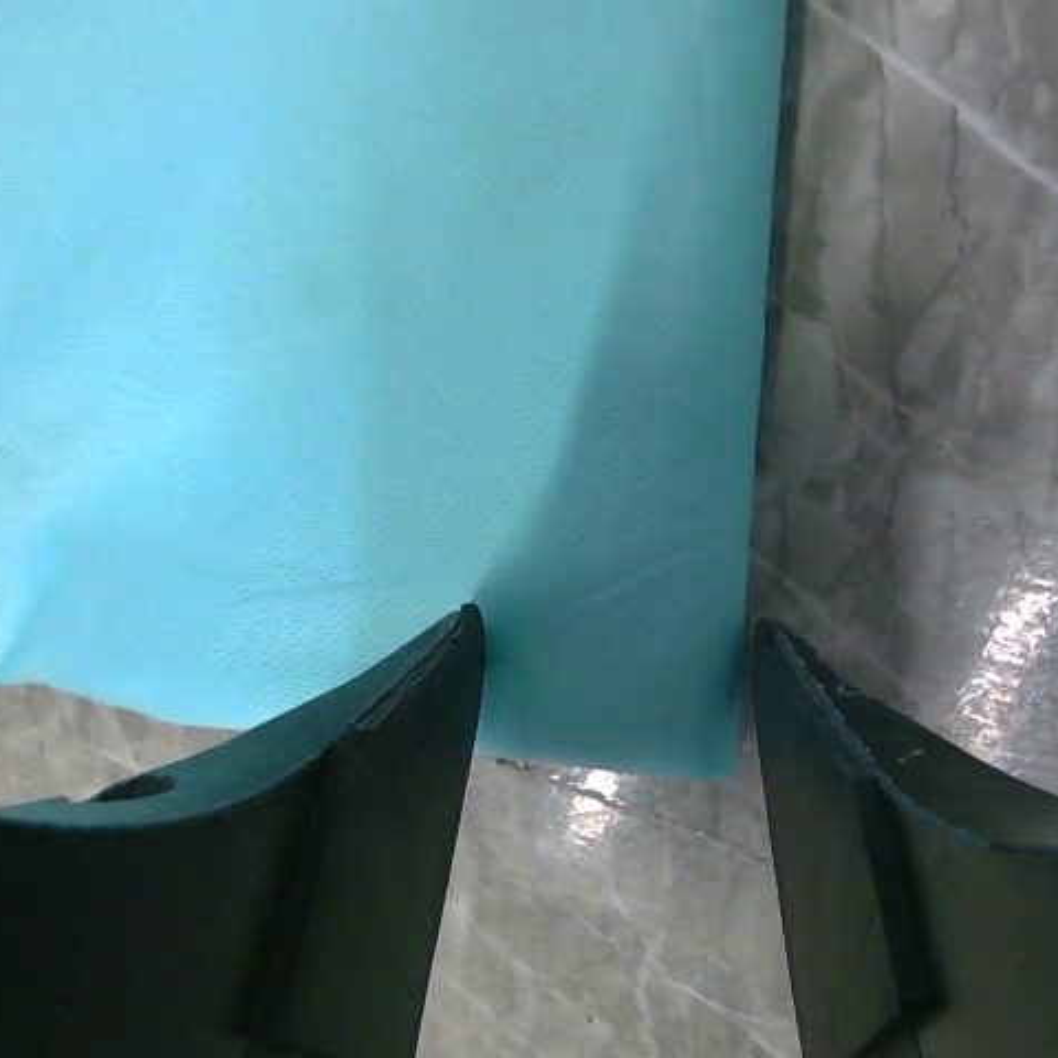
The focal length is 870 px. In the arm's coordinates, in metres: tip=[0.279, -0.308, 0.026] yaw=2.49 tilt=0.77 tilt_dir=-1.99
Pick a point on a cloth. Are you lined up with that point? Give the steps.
Cloth: at (358, 303)
Spot straight below the gripper: (629, 626)
Error right in the picture ≈ -0.049 m
Error up in the picture ≈ 0.058 m
Picture right, in the arm's axes = (cos(yaw), sin(yaw)) = (cos(2.49), sin(2.49)) = (-0.795, 0.606)
Picture up, in the arm's axes = (-sin(yaw), cos(yaw)) = (-0.606, -0.795)
Move = error right × picture right + error up × picture up = -0.049 × (-0.795, 0.606) + 0.058 × (-0.606, -0.795) = (0.004, -0.076) m
Goal = tip + move = (0.279, -0.308) + (0.004, -0.076) = (0.283, -0.384) m
Distance to move = √(0.004² + (-0.076)²) = 0.076 m
Lined up (within 0.02 m)? 0.076 ≥ 0.02, so no
